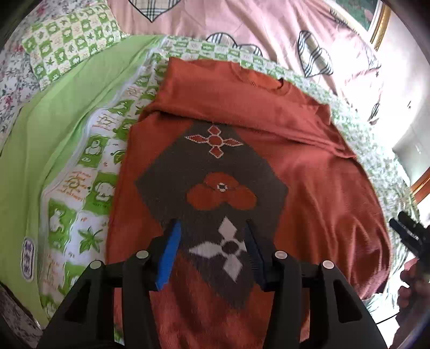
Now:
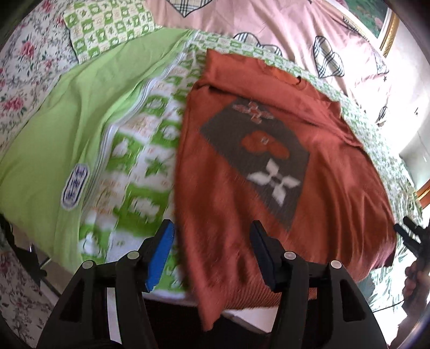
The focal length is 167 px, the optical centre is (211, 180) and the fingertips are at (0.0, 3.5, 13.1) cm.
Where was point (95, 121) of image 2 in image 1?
[35, 182]
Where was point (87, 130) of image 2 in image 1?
[30, 191]
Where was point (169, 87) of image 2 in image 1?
[112, 120]
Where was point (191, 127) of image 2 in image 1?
[126, 181]
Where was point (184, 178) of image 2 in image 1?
[113, 257]
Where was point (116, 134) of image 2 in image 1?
[49, 203]
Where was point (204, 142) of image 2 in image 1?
[139, 203]
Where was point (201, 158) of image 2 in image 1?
[134, 227]
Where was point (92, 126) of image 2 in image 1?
[33, 188]
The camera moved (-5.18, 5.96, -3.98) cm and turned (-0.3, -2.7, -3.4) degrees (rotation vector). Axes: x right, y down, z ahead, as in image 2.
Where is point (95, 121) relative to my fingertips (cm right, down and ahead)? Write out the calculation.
Match in image 1: (35, 182)
Lens distortion: too large to triangulate
Depth ≈ 15.6 cm
Right of the camera ≈ -14.1 cm
Down from the camera ≈ -7.2 cm
From the fingertips = (right, down, depth) − fingertips = (-14.1, -7.2, 15.6) − (0.0, 3.5, 13.1) = (-14.1, -10.7, 2.5) cm
Would the fingertips close on that exact spot? no
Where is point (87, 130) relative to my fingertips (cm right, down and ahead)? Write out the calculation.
Match in image 1: (30, 191)
Lens distortion: too large to triangulate
Depth ≈ 14.7 cm
Right of the camera ≈ -14.4 cm
Down from the camera ≈ -5.8 cm
From the fingertips = (right, down, depth) − fingertips = (-14.4, -5.8, 14.7) − (0.0, 3.5, 13.1) = (-14.4, -9.3, 1.6) cm
Would the fingertips close on that exact spot? no
